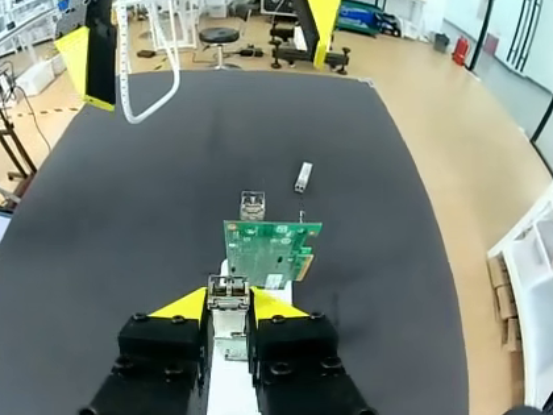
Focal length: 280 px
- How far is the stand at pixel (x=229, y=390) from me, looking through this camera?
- ~23 cm.
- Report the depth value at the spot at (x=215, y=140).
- ~44 cm.
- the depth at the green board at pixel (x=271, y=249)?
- ~21 cm.
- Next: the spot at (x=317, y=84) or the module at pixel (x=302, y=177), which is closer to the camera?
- The module at pixel (x=302, y=177).
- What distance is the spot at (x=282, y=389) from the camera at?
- ~7 cm.
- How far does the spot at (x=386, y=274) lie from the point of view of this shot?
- ~33 cm.
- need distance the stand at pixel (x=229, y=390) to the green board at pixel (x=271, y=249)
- ~16 cm.
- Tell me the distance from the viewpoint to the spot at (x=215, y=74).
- ~58 cm.
